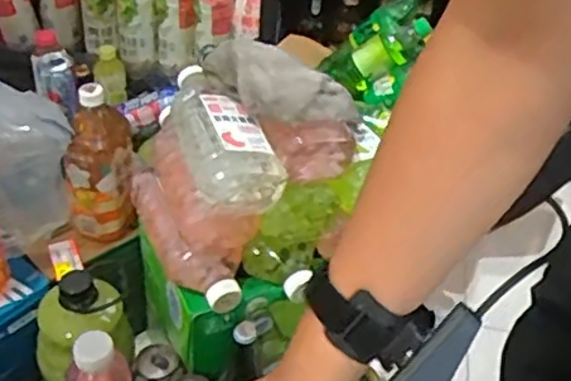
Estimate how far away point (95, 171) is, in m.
0.936
